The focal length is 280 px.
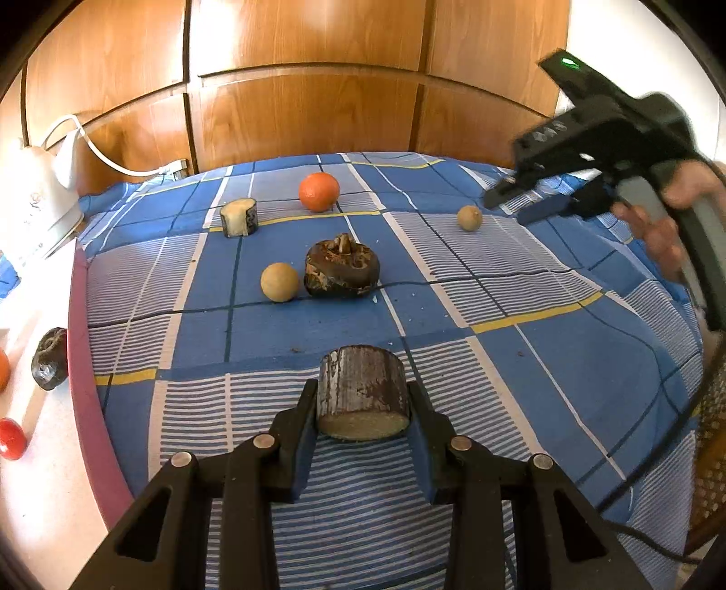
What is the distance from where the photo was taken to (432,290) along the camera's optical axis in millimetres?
180

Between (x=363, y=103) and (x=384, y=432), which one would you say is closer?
(x=384, y=432)

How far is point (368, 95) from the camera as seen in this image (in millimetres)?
353

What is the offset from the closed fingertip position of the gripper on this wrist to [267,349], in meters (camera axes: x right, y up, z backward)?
(-0.048, 0.018, -0.006)

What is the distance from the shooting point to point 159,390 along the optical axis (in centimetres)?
10.9

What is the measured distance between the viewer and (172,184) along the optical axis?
1.004ft

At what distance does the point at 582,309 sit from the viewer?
0.180 meters

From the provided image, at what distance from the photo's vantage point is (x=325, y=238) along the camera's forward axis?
0.713 feet

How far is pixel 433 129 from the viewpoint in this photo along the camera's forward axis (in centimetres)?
42.1

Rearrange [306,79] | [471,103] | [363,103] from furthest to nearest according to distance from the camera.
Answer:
[471,103] → [363,103] → [306,79]

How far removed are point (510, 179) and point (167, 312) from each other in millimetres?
247

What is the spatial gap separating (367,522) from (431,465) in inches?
1.64

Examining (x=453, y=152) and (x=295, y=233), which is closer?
(x=295, y=233)

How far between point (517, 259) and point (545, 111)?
553 millimetres

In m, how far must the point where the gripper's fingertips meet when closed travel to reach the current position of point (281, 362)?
0.041

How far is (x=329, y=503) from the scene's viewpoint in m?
0.087

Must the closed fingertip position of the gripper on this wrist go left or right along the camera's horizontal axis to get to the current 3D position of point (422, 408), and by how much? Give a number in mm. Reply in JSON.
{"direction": "right", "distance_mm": 22}

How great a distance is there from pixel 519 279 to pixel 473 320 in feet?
0.255

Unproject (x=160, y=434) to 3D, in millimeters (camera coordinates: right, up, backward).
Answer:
(-91, -54, -94)

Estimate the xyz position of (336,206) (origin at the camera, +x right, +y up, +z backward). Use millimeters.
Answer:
(-24, 108, -258)

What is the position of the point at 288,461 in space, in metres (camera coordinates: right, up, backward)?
(-0.020, -0.040, -0.068)

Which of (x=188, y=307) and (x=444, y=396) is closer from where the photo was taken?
(x=444, y=396)

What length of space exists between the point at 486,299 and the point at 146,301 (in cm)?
23.6

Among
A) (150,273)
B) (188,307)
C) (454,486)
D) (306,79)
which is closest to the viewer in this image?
(454,486)

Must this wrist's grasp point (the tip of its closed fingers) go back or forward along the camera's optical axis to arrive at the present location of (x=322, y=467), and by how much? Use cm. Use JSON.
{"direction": "back", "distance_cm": 3.3}

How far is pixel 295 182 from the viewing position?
0.978 ft

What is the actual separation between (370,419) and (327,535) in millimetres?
48
